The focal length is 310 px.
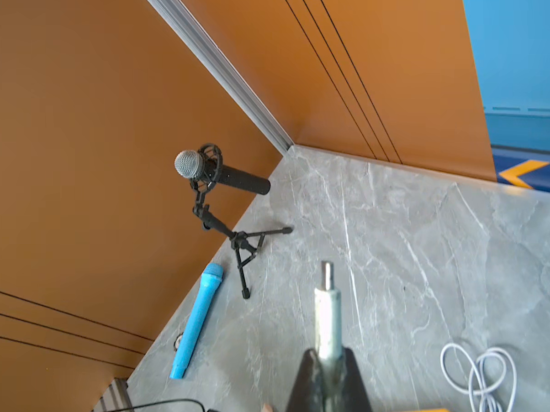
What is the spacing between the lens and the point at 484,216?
472 mm

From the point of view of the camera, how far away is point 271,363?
59.7 centimetres

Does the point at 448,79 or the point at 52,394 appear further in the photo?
the point at 52,394

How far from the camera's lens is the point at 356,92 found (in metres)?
0.57

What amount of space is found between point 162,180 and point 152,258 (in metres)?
0.19

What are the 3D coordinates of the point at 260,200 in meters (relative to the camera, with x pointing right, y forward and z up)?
(-0.035, 0.893, 0.016)

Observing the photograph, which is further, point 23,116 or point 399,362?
point 23,116

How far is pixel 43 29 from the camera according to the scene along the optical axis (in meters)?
0.63

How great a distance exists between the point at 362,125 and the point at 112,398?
84.2 centimetres

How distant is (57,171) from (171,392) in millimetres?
486

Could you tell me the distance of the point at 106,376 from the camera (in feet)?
2.83

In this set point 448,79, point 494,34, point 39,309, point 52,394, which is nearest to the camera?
point 494,34

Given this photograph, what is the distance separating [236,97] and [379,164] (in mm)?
426

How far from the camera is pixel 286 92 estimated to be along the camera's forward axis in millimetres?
750

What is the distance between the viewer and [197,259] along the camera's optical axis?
36.18 inches

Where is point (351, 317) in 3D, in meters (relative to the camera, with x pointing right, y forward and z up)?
(0.139, 0.540, -0.184)

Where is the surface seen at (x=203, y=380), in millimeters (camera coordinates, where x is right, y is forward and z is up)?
(-137, 683, -332)

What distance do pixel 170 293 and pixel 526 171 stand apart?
34.11 inches

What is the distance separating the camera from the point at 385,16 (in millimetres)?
397

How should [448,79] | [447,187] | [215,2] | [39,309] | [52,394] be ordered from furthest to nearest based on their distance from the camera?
[52,394], [39,309], [215,2], [447,187], [448,79]

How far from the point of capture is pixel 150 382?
2.566 feet

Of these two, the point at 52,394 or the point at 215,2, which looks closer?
the point at 215,2

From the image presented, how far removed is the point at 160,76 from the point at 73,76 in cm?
15.9
